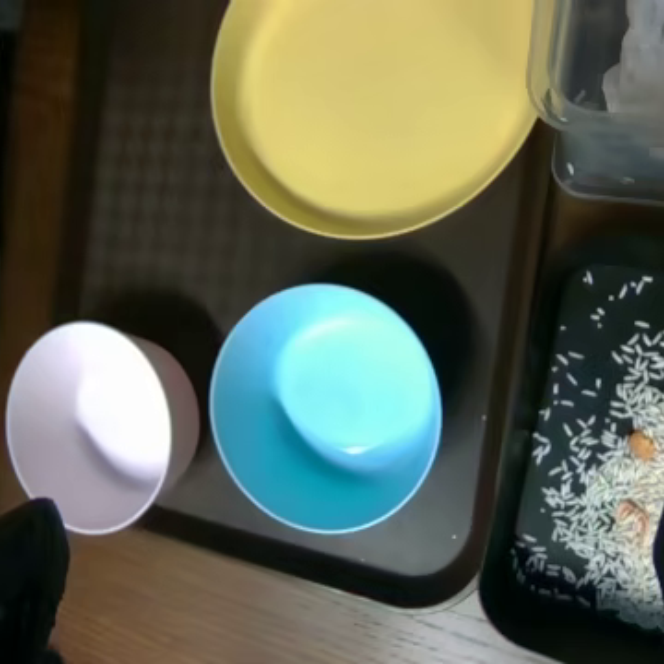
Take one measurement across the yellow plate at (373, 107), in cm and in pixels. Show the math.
Real size ≈ 17.3 cm
Opposite edges: (214, 119), (533, 119)
Size in the image = 533 − 214 = 319 px
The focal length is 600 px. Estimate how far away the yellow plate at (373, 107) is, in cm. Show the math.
Distance = focal length × real size ÷ size in the image = 600 × 17.3 ÷ 319 = 32.5 cm
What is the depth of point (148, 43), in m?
0.378
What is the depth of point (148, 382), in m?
0.366
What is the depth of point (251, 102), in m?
0.346
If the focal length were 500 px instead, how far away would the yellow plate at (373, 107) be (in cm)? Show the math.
Distance = focal length × real size ÷ size in the image = 500 × 17.3 ÷ 319 = 27.1 cm
